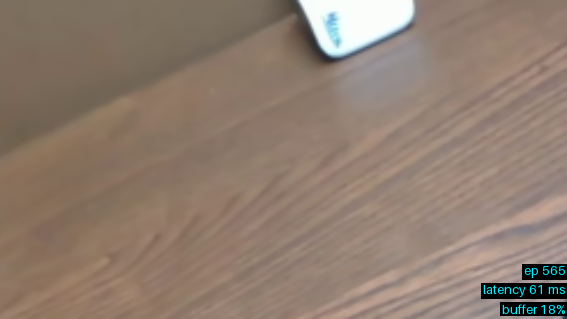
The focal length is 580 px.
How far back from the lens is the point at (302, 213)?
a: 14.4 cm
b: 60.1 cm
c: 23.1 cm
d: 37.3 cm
d
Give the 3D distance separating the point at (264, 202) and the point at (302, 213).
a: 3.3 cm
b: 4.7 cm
a
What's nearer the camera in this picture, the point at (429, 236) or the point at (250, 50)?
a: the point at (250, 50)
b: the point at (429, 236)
b
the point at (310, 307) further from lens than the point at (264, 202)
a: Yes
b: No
b
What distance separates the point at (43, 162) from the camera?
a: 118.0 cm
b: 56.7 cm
b
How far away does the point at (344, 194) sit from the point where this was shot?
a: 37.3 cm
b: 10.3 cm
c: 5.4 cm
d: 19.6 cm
a
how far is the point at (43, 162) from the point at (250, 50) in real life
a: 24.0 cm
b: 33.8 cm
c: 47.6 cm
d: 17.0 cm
a
